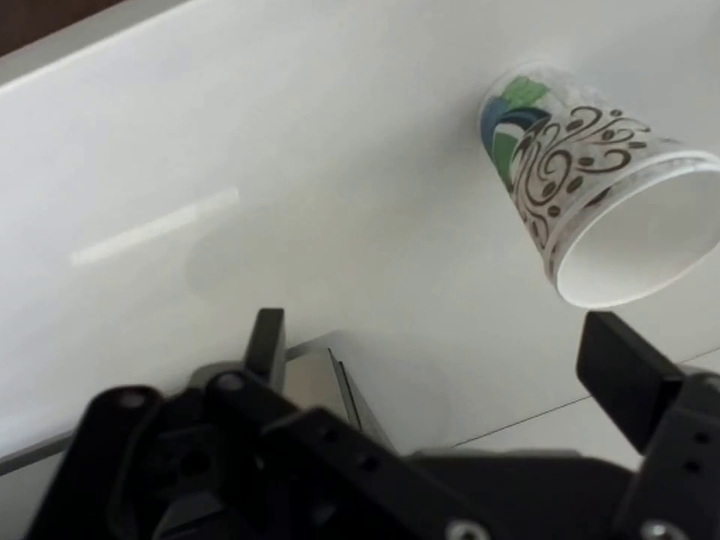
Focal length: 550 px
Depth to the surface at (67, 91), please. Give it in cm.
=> 25.2 cm
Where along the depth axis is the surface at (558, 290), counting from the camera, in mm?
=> 259 mm
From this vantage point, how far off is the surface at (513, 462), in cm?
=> 9.6 cm
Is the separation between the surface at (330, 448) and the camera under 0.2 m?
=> yep
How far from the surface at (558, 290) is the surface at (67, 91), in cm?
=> 24.7 cm
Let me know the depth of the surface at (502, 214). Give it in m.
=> 0.398 m
